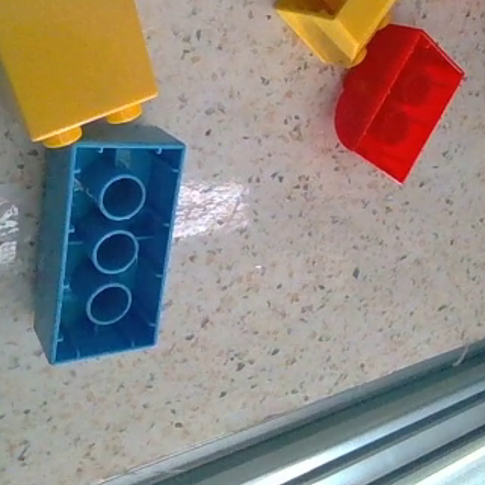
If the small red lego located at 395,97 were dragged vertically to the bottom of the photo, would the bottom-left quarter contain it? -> no
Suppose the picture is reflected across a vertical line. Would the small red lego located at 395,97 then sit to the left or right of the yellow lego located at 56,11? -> left
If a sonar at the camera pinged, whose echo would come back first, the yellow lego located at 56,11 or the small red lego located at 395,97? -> the yellow lego
